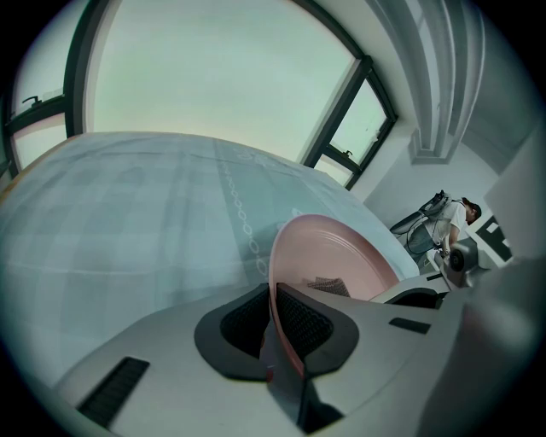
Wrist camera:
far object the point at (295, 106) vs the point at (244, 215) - The point at (295, 106).
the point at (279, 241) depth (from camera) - 141 millimeters.
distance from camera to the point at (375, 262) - 200 millimeters.
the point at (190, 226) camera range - 136 millimeters.
